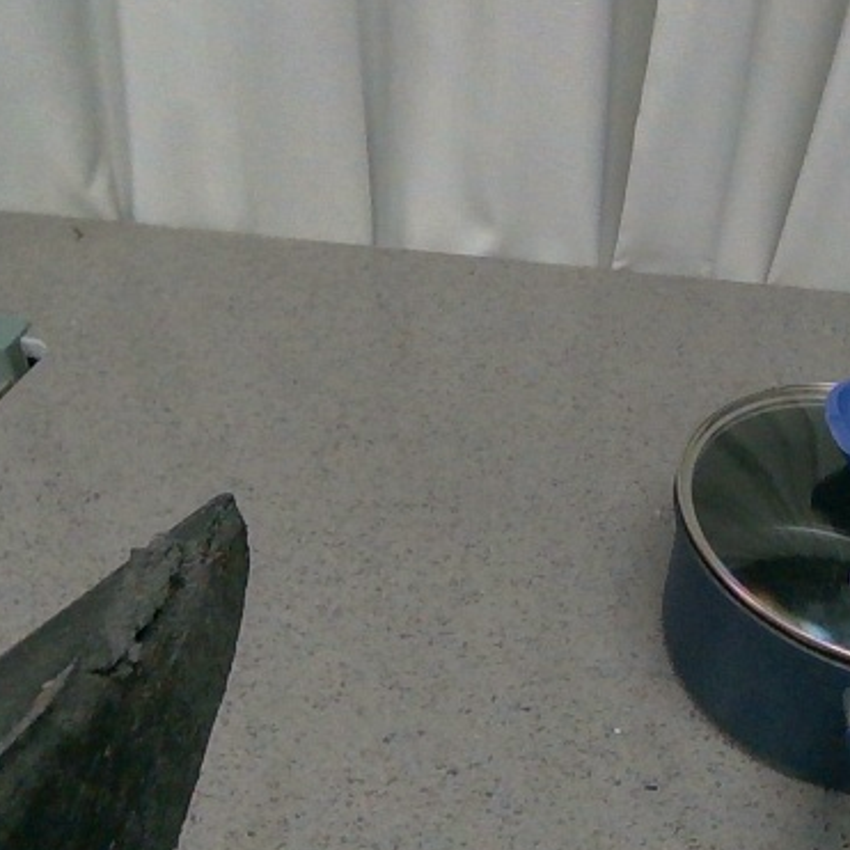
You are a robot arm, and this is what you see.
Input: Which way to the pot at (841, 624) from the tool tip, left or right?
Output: right
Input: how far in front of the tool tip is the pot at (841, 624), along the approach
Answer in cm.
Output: around 15.6 cm
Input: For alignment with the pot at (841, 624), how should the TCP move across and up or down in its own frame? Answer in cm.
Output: 9.9 cm to the right; 17.7 cm down
